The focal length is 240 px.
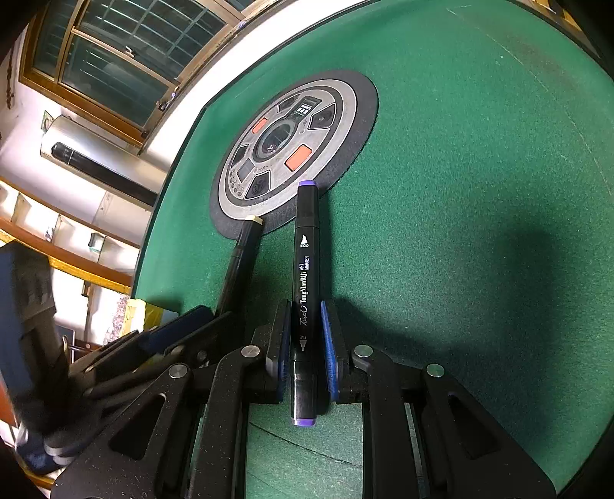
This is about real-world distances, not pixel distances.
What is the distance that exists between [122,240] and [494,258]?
6.680 feet

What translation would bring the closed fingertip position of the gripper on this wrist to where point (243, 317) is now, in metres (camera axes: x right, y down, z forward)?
(-0.047, 0.013, 0.040)

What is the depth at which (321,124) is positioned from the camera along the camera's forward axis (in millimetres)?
201

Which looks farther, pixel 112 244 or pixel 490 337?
pixel 112 244

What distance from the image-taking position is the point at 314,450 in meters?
0.105

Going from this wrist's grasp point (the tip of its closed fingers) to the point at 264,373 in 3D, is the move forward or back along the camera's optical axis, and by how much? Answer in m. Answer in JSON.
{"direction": "back", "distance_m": 0.060}

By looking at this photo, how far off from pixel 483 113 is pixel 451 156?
0.168 feet

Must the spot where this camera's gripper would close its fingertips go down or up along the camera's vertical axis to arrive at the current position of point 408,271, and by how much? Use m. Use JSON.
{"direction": "up", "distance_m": 0.026}

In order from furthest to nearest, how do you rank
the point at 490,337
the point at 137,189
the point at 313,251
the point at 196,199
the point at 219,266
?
the point at 137,189 > the point at 196,199 > the point at 219,266 > the point at 313,251 > the point at 490,337

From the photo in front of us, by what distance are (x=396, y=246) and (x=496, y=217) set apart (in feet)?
0.196

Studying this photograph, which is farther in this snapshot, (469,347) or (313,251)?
(313,251)

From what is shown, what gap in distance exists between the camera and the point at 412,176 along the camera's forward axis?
13.1 cm

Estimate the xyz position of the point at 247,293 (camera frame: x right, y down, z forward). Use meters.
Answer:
(-0.044, 0.034, 0.181)

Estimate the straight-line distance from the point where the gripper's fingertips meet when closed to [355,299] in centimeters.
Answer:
2.9

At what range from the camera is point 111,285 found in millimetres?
1374

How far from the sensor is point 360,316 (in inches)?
4.84

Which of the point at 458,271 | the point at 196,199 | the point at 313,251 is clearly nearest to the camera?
the point at 458,271

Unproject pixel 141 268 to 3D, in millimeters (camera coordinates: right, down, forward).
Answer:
(-351, 38, 423)

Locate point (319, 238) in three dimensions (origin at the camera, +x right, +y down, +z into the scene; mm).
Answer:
(9, -8, 143)

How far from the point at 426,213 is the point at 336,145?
97mm

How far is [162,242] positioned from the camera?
0.373 metres

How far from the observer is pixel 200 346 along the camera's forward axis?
5.13 inches

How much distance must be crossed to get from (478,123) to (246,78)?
570mm

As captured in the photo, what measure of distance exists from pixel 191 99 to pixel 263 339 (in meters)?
1.608

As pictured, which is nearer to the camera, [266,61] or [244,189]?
[244,189]

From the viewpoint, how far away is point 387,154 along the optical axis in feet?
0.485

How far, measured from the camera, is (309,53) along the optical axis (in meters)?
0.306
